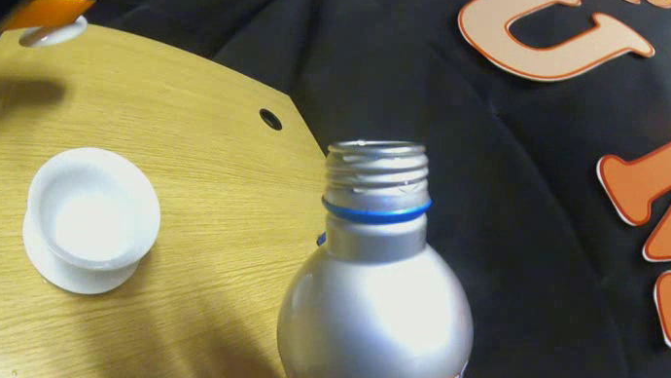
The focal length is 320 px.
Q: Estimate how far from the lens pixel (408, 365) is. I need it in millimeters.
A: 62 mm
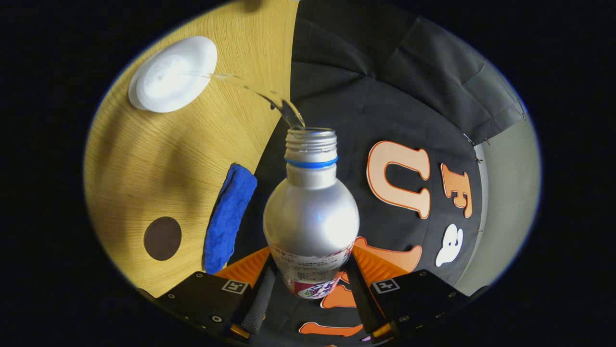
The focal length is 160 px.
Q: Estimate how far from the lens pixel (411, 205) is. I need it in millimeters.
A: 421 mm
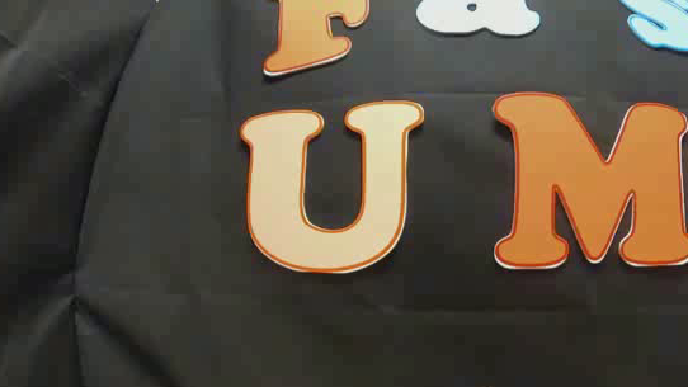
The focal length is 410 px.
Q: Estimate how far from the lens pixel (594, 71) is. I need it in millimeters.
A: 595 mm
